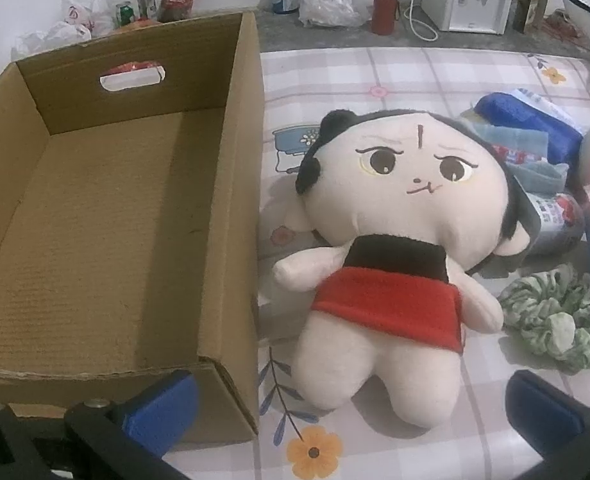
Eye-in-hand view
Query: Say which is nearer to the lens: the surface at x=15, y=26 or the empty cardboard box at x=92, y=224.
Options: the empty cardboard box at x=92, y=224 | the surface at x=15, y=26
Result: the empty cardboard box at x=92, y=224
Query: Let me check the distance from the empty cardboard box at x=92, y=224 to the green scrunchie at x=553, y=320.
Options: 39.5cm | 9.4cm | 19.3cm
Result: 39.5cm
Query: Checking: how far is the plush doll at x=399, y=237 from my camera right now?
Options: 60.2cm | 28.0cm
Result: 28.0cm
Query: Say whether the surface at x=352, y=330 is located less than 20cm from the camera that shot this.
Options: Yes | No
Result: No
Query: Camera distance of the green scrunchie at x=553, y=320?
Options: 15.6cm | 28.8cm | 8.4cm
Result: 28.8cm
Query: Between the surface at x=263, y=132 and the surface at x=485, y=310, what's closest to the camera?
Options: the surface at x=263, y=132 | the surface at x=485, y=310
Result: the surface at x=485, y=310
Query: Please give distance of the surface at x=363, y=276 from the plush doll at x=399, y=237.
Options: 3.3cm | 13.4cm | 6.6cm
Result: 3.3cm
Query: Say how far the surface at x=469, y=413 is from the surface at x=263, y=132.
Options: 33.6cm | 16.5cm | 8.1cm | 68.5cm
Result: 33.6cm
